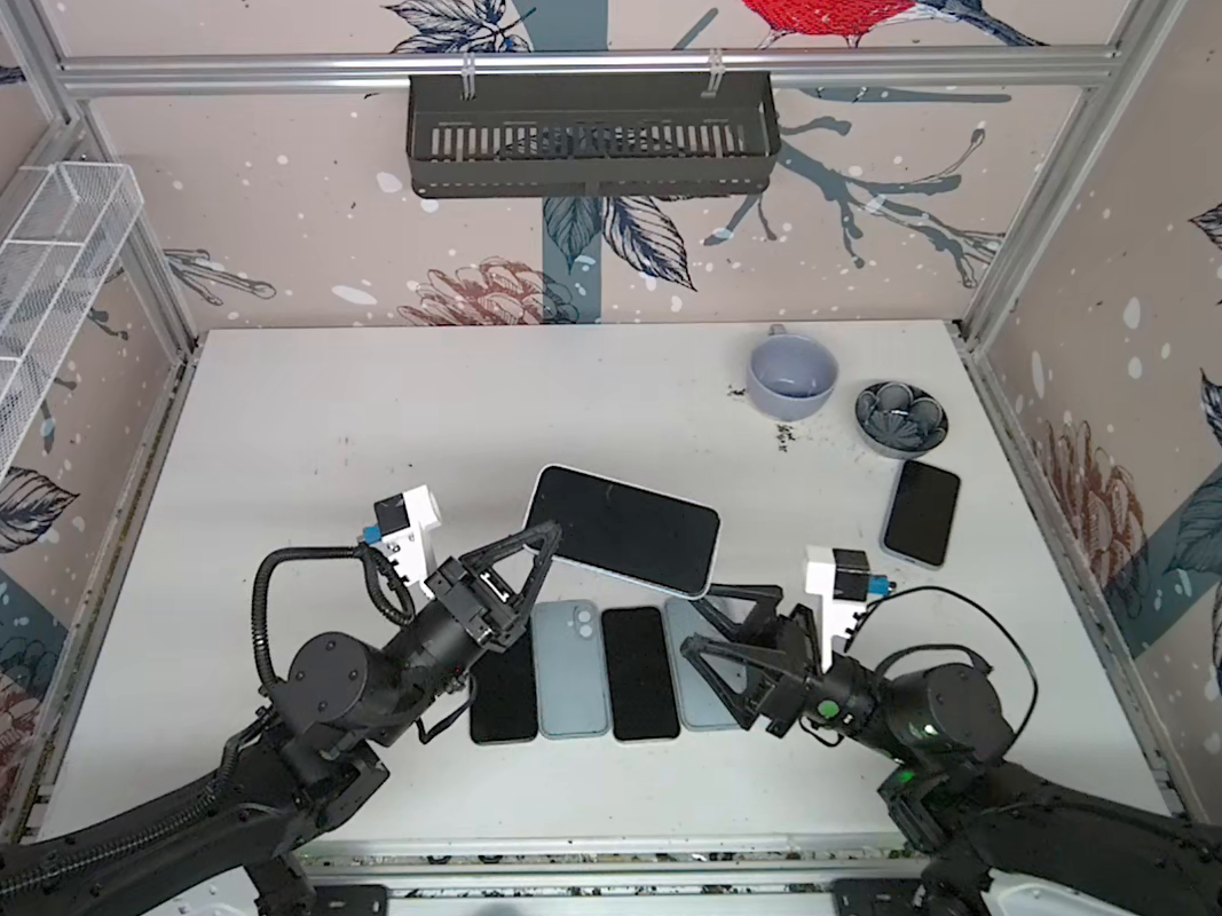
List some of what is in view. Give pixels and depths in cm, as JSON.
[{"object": "black phone", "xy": [643, 699], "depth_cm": 88.4}, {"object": "black phone in case", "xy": [497, 715], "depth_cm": 87.1}, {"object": "dark grey small bowl", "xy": [898, 418], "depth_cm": 111.7}, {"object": "black phone right side", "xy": [921, 523], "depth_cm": 101.7}, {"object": "lavender cup", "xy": [791, 377], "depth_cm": 114.6}]
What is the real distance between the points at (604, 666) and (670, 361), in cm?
48.3
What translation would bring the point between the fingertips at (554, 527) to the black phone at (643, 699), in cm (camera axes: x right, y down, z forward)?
9.8, 21.6, 22.6
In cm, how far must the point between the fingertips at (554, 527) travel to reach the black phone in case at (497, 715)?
31.7
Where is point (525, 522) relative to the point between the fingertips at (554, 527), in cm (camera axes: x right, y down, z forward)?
-2.4, -0.4, 0.0
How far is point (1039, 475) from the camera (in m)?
1.138
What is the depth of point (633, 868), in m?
0.805
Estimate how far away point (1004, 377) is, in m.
1.245
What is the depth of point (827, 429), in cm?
113.2
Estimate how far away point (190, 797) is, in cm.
53.1
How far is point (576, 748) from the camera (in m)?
0.856
